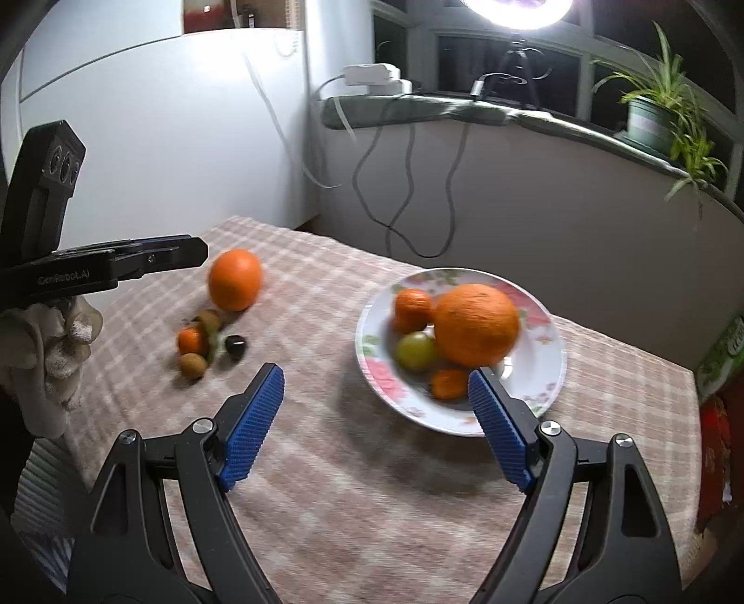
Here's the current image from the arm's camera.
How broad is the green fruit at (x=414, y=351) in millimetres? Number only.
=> 32
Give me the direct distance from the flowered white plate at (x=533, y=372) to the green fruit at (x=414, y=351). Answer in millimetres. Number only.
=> 104
